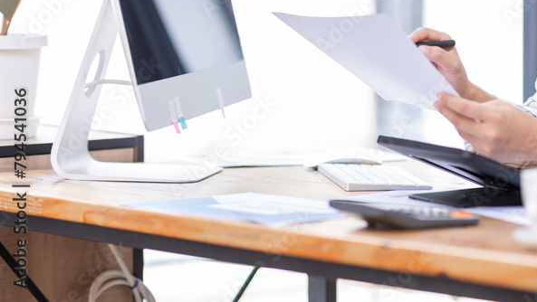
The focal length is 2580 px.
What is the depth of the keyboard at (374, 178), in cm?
355.1
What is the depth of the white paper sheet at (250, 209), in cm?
327.1
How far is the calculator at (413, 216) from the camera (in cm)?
312.1
